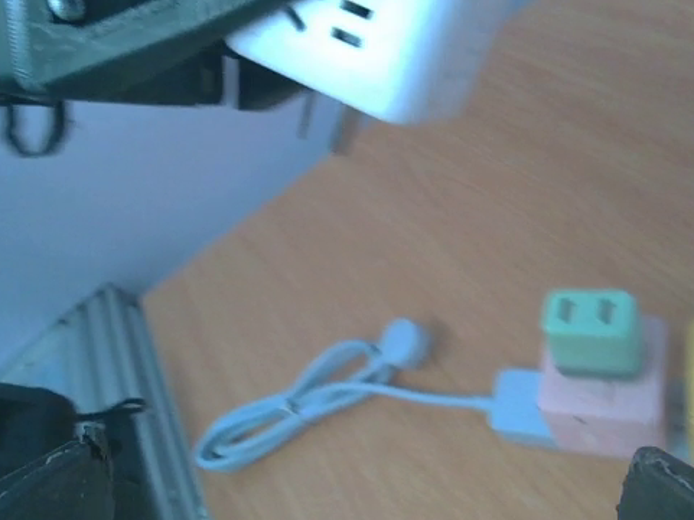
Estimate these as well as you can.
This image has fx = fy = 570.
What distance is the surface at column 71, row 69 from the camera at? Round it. The surface at column 71, row 69 has a depth from the camera of 5 in.
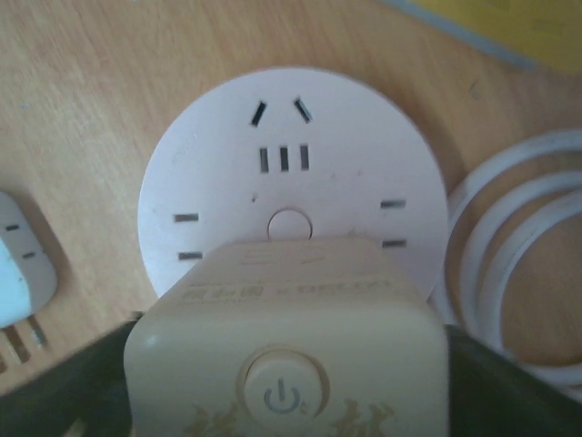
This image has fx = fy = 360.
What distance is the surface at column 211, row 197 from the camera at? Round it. The surface at column 211, row 197 has a depth from the camera of 4 in.
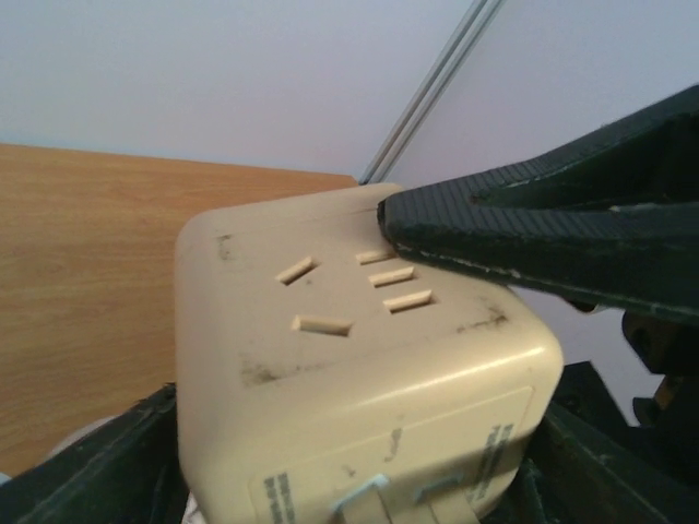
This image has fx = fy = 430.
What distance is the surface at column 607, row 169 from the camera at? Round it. The surface at column 607, row 169 has a depth from the camera of 3 in.
